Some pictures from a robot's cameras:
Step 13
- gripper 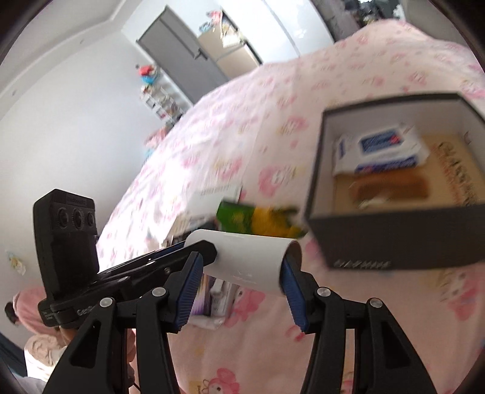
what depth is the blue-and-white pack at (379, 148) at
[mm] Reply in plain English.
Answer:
Somewhere near 220 mm.
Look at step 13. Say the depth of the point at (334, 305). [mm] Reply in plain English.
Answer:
64 mm from the camera.
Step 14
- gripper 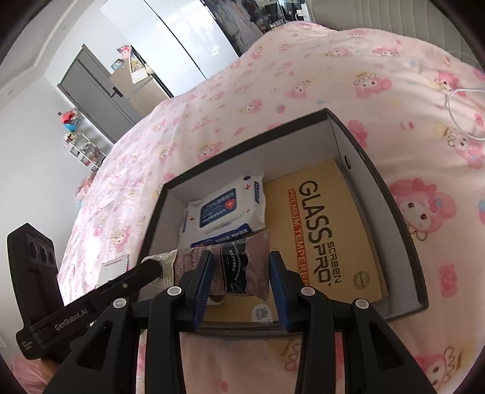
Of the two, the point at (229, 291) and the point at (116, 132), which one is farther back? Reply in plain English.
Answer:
The point at (116, 132).
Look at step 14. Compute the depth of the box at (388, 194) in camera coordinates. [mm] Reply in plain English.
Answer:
Maybe 108 mm.
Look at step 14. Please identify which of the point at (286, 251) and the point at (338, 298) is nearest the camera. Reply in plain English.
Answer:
The point at (338, 298) is closer.
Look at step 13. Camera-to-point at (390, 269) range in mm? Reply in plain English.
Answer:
It's about 165 mm away.
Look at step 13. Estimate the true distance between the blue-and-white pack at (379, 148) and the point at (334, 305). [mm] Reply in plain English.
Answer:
The distance is about 270 mm.
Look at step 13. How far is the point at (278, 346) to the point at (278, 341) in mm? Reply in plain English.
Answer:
Best guess: 8 mm.
